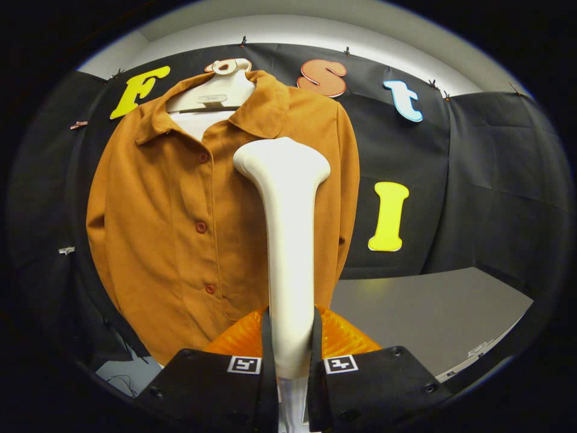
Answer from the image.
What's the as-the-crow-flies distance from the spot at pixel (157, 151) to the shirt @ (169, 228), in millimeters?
Approximately 122 millimeters.
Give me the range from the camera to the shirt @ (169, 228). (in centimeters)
Close to 22.2 centimeters.
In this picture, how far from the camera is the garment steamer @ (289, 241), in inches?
Maybe 4.7 inches.
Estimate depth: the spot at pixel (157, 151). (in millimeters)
Around 211 millimeters.
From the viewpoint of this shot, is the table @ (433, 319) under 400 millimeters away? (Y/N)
Y
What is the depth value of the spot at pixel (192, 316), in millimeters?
Roughly 228 millimeters.
